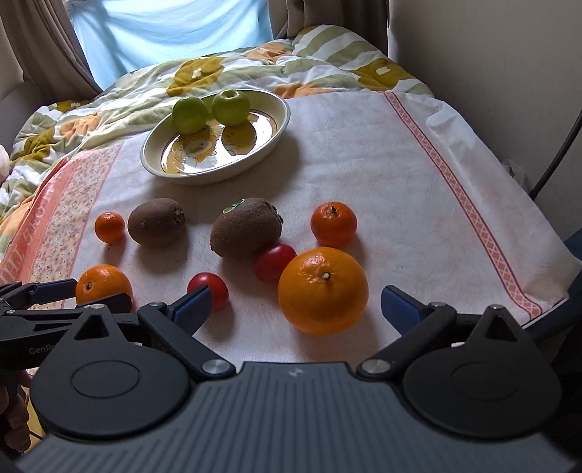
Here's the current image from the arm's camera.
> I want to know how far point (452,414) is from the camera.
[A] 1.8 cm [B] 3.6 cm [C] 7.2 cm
B
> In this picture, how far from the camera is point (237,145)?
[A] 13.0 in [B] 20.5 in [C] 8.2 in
A
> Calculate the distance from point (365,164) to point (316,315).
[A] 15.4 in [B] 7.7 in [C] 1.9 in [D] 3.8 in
B
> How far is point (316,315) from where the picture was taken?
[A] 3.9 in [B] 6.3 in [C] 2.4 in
B
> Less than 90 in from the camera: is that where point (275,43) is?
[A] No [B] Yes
B
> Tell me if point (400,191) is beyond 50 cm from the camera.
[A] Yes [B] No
B
